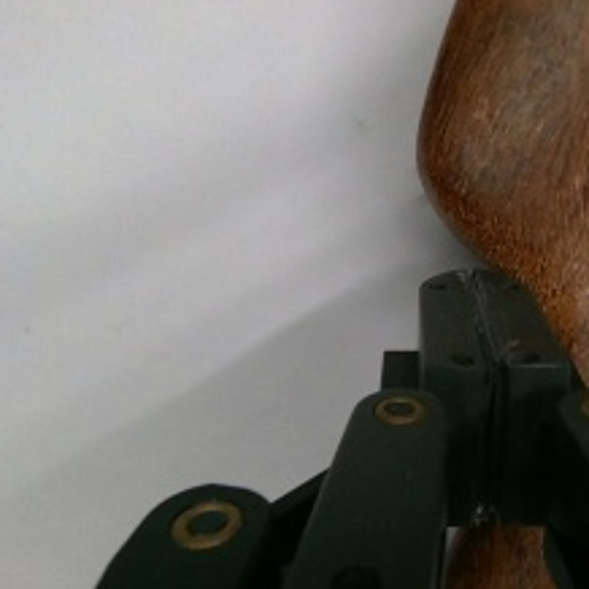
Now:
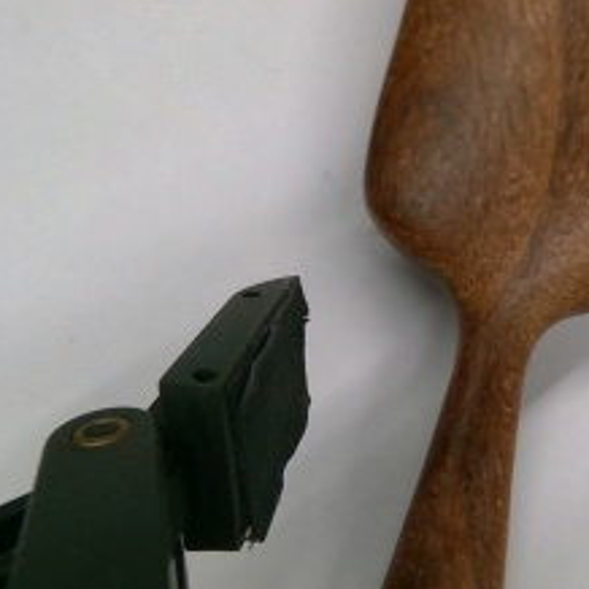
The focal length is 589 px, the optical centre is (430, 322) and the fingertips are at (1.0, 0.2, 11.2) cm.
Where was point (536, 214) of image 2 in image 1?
out of view
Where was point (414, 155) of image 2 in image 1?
[493, 106]
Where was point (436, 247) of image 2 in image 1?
[511, 240]
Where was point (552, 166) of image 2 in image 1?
out of view
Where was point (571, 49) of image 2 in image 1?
out of view
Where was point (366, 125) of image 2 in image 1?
[425, 57]
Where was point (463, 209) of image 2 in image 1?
[554, 191]
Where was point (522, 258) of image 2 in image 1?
out of view
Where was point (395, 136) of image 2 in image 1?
[469, 76]
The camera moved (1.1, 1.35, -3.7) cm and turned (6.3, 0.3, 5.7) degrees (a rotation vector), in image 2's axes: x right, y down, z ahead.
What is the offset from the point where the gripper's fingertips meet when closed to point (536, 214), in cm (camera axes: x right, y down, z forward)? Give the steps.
In image 1: out of view, so can't triangulate
Depth ≈ 13.8 cm
Right of the camera = (x - centre x) · depth / focal length = (536 - 430) · 13.8 / 589 = 2.5 cm
Down from the camera = (y - centre y) · depth / focal length = (214 - 322) · 13.8 / 589 = -2.5 cm
Offset = (right, down, depth) - fingertips = (2.5, -2.5, 13.8) - (1.0, 0.2, 11.2) = (1.5, -2.7, 2.6) cm
If I closed now, would that point be between the fingertips? no
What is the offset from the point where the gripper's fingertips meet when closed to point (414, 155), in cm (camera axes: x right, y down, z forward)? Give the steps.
In image 1: (493, 106)
Lens distortion: small
Without the rotation = (493, 106) rotated by (-6.3, -0.3, -5.7) degrees = (470, 172)
Parallax in x = 470 - 414 = 56 px
Pixels from centre = 470 - 430 = 40 px
Depth = (focal length · move right - pixels from centre · move ahead) / parallax = (589 · 1.1 - 40 · (-3.7)) / 56 = (647.9 - (-148)) / 56 = 795.9 / 56 = 14.2 cm
Right of the camera = (x - centre x) · depth / focal length = (414 - 430) · 14.2 / 589 = -0.4 cm
Down from the camera = (y - centre y) · depth / focal length = (155 - 322) · 14.2 / 589 = -4.0 cm
Offset = (right, down, depth) - fingertips = (-0.4, -4.0, 14.2) - (1.0, 0.2, 11.2) = (-1.4, -4.2, 3.0) cm
If I closed now, would that point be between the fingertips? no
